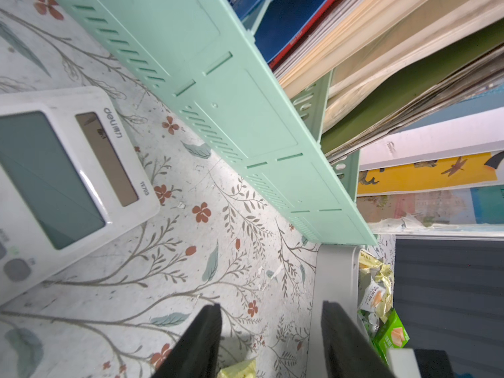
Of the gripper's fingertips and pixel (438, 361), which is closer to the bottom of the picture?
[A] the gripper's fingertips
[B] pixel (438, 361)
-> [B] pixel (438, 361)
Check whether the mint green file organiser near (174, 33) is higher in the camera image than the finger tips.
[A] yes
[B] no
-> [A] yes
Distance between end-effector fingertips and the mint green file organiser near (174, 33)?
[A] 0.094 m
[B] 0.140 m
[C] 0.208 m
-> [B] 0.140 m
